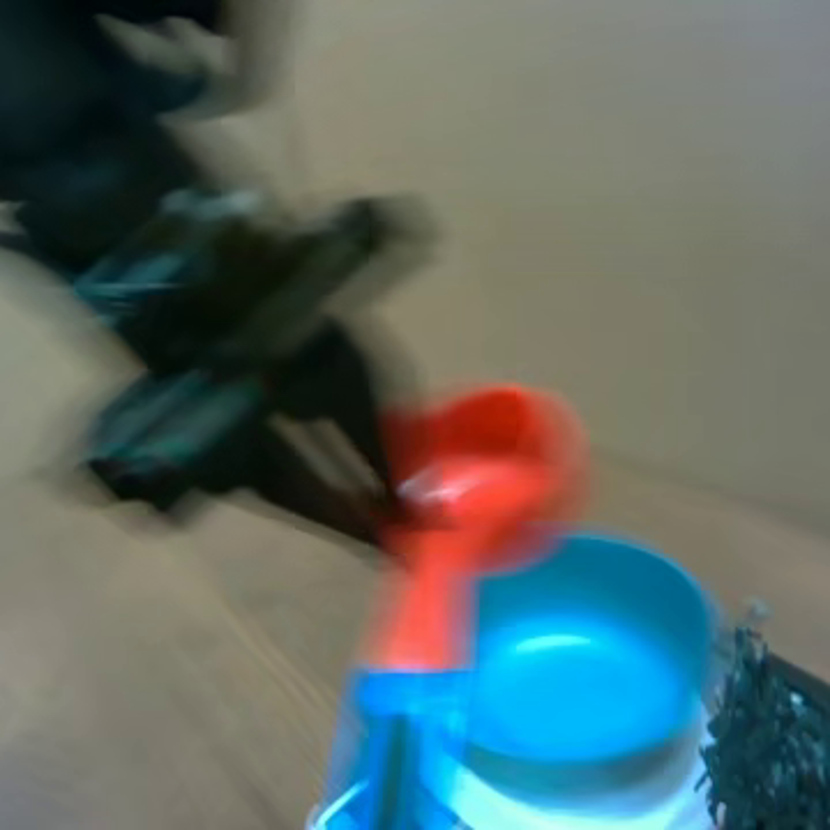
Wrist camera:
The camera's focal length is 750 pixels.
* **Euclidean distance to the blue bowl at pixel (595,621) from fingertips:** 39.8 centimeters.
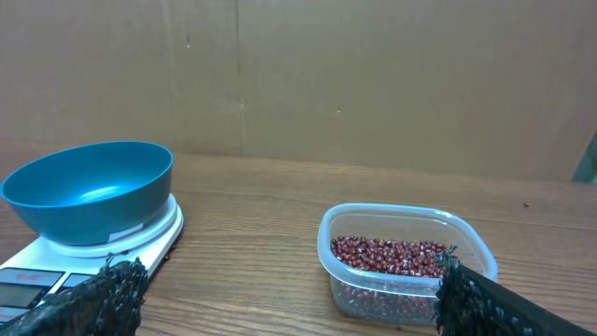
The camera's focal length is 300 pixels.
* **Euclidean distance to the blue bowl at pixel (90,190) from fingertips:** 41.1 centimeters.
